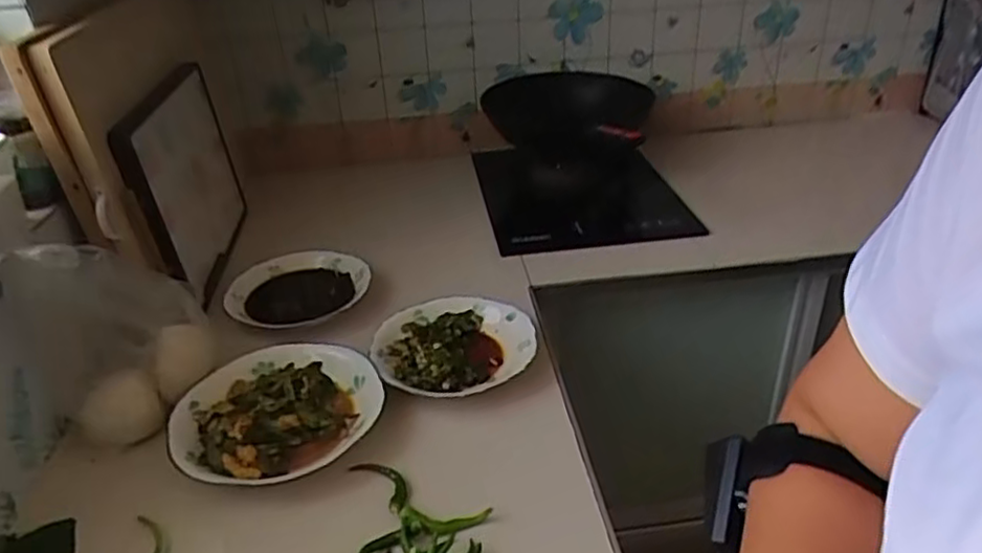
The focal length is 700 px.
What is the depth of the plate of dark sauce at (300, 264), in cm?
95.8
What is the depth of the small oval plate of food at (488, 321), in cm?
83.4
